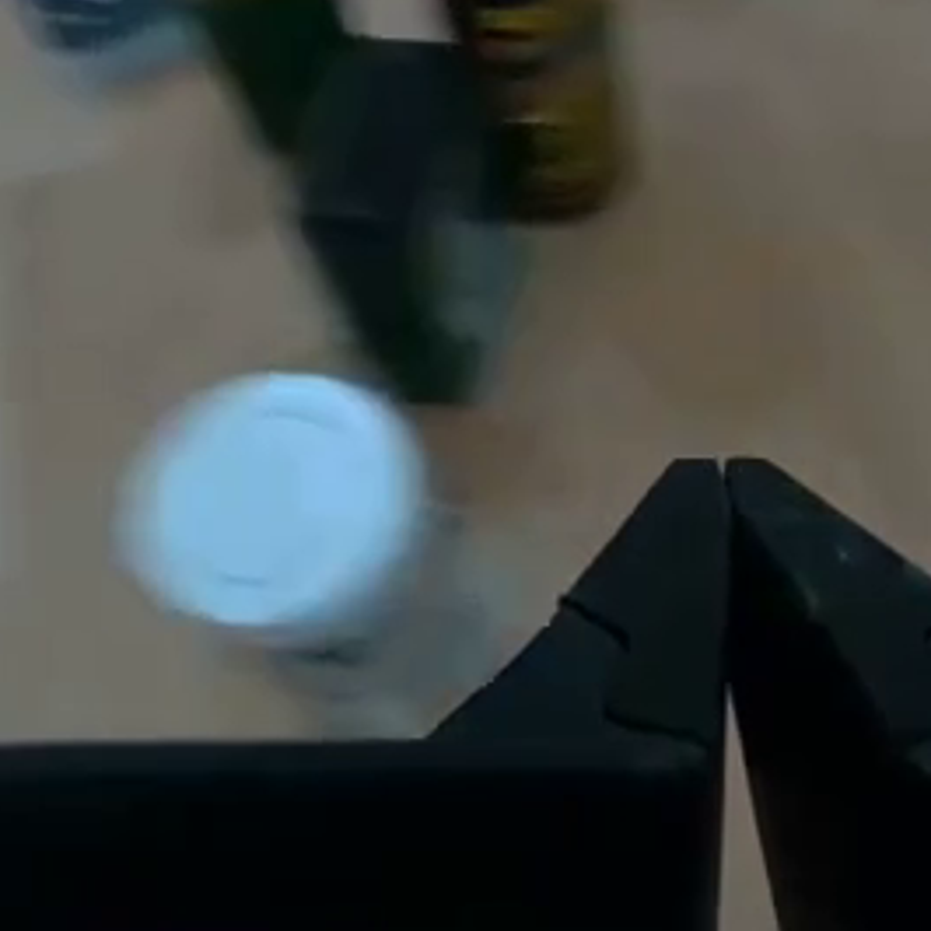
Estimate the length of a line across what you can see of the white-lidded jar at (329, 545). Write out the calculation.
True size ≈ 4.0 cm
Edges: (225, 635), (422, 466)
Size in the image = √((422 − 225)² + (635 − 466)²) = 260 px
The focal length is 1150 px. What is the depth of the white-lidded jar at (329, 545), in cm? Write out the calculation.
Depth = focal length × true size ÷ size in the image = 1150 × 4.0 ÷ 260 = 17.7 cm
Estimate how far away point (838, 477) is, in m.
0.30
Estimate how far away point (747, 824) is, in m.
0.25
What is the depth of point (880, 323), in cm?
32.1
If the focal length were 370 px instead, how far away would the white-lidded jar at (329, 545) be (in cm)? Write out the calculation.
Depth = focal length × true size ÷ size in the image = 370 × 4.0 ÷ 260 = 5.7 cm
